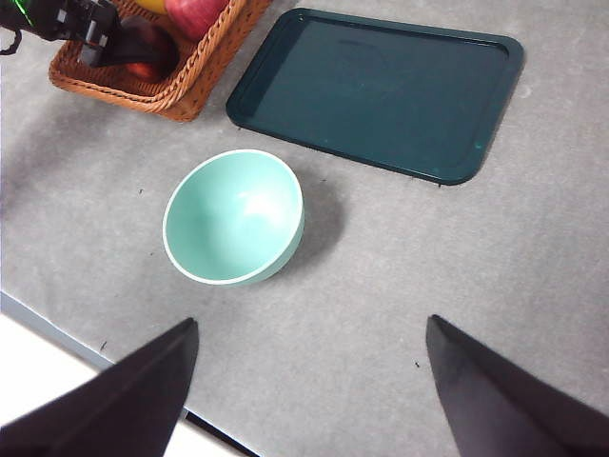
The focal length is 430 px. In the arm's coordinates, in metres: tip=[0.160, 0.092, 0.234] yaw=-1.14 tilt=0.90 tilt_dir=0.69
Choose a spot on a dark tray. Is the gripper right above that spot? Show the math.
Dark tray: pixel (381, 90)
Spot straight below the gripper: (401, 406)
Offset right in the image ≈ 0.007 m, ignoring height (the point only appears left of the landing spot because of the viewpoint)
Offset up in the image ≈ 0.284 m
Image right, in the arm's axes = (cos(yaw), sin(yaw)) = (cos(-1.14), sin(-1.14)) = (0.418, -0.909)
Image up, in the arm's axes = (-sin(yaw), cos(yaw)) = (0.909, 0.418)
Move = offset right × image right + offset up × image up = 0.007 × (0.418, -0.909) + 0.284 × (0.909, 0.418) = (0.261, 0.112) m
Target = tip + move = (0.160, 0.092) + (0.261, 0.112) = (0.421, 0.204) m
Distance to move = √(0.261² + 0.112²) = 0.284 m
Lined up (within 0.02 m)? 0.284 ≥ 0.02, so no
